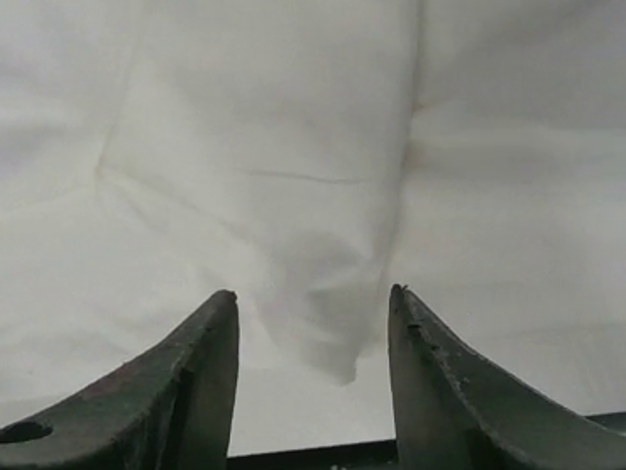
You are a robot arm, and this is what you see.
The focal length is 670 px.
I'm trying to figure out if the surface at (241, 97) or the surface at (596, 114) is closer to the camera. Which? the surface at (596, 114)
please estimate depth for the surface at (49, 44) about 0.235 metres
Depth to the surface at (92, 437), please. about 0.071 metres
